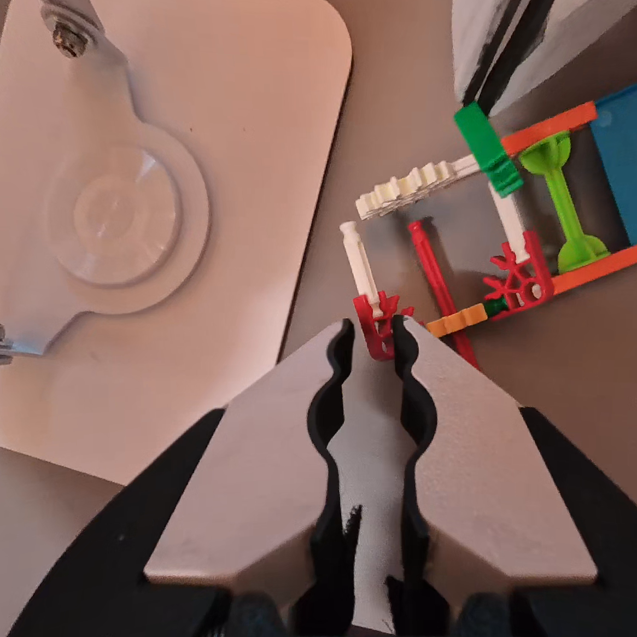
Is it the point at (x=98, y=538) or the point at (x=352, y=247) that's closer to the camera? The point at (x=98, y=538).
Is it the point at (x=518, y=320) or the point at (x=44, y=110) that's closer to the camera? The point at (x=518, y=320).
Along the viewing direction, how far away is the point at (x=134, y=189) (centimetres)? 20.9 cm.
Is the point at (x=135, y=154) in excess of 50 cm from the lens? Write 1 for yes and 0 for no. 0
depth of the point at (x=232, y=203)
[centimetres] 20.6 cm.
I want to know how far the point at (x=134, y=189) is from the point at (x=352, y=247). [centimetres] 10.9 cm.
